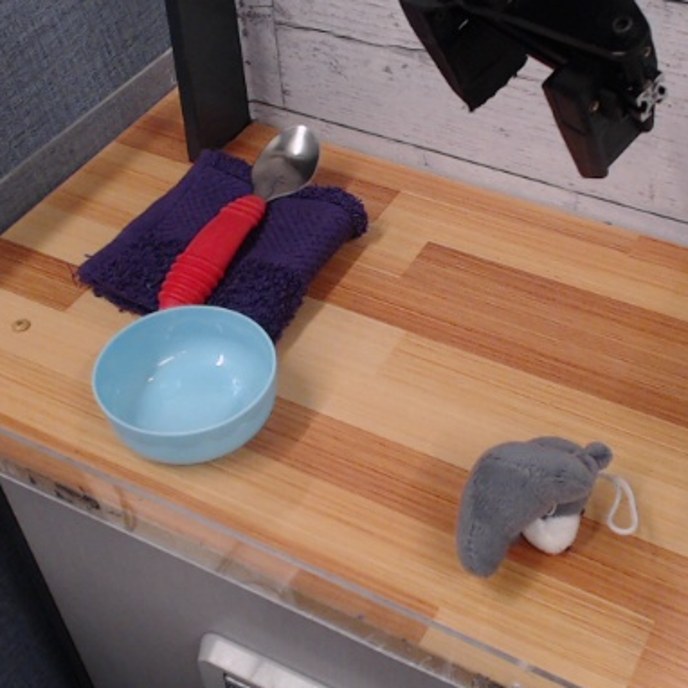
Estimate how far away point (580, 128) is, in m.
0.299
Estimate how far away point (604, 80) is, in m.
0.288
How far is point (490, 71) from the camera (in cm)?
35.6
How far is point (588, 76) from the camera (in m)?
0.286
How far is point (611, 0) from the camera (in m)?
0.275
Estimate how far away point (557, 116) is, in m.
0.305
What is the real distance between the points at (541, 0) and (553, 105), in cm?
2.9
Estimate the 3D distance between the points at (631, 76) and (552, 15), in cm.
2.6
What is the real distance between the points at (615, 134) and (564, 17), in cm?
5.4
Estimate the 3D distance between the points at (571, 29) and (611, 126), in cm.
5.0
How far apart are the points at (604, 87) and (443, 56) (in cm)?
6.8
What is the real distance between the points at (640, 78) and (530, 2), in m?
0.035
